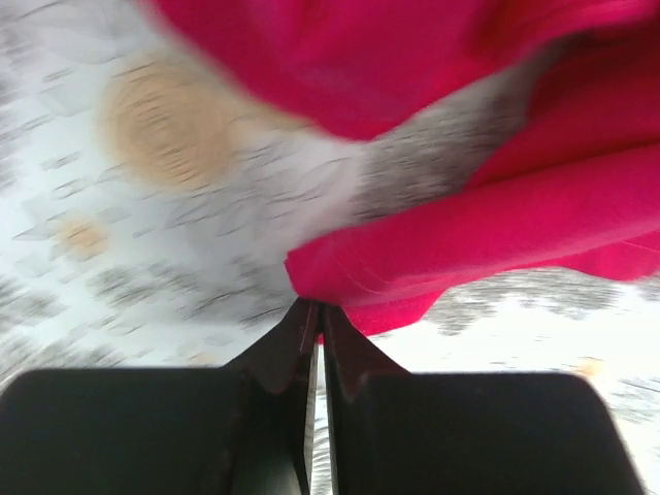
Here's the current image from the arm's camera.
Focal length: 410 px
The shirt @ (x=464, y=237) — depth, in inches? 4.5 in
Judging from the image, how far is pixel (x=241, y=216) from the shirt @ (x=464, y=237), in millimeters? 71 mm
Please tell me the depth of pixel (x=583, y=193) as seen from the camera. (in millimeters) 103 mm
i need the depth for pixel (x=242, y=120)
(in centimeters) 12.1 cm
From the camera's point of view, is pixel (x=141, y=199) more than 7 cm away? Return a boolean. true
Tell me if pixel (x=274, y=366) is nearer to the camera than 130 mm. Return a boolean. true
